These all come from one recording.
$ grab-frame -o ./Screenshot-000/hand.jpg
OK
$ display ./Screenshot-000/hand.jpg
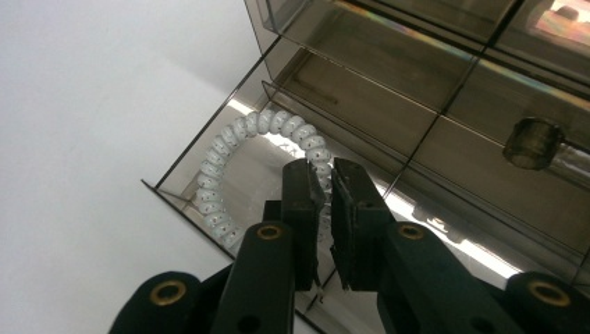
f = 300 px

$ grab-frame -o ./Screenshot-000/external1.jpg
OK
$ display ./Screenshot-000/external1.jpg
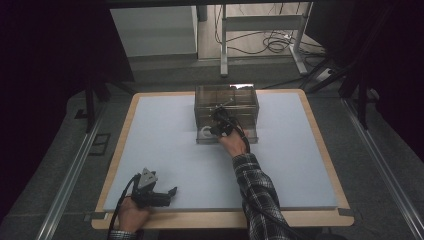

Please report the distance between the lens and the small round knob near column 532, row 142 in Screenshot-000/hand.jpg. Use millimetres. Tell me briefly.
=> Roughly 79 mm.
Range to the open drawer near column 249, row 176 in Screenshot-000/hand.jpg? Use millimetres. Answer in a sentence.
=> It's 140 mm away.
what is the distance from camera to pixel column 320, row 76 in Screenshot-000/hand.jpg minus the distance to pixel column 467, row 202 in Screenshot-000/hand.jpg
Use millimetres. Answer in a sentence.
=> Pixel column 320, row 76 in Screenshot-000/hand.jpg is farther by 29 mm.
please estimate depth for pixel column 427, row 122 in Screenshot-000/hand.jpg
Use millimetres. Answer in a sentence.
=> I'd estimate 141 mm.
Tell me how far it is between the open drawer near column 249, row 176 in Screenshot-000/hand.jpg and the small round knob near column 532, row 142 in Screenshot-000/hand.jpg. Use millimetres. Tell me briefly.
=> roughly 104 mm
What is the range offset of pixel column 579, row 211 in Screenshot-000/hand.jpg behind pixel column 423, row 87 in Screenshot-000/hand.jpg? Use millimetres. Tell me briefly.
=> 22 mm behind.
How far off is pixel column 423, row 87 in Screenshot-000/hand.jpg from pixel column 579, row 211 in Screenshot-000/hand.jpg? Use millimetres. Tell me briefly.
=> Best guess: 87 mm.
